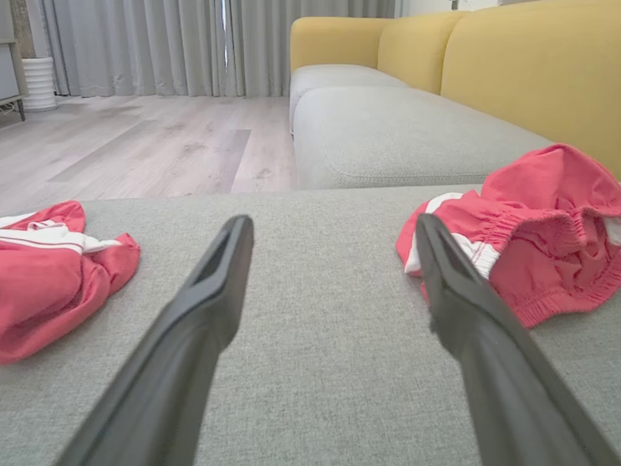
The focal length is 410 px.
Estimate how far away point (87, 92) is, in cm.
349.4
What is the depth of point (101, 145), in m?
2.052
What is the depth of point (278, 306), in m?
0.289
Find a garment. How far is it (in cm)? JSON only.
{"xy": [552, 233], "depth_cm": 27.5}
